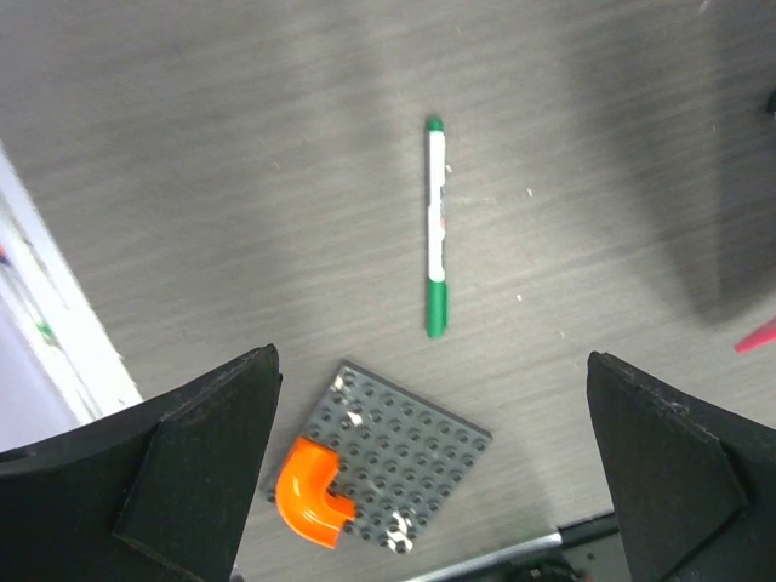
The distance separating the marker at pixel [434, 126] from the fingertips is twenty-one centimetres.
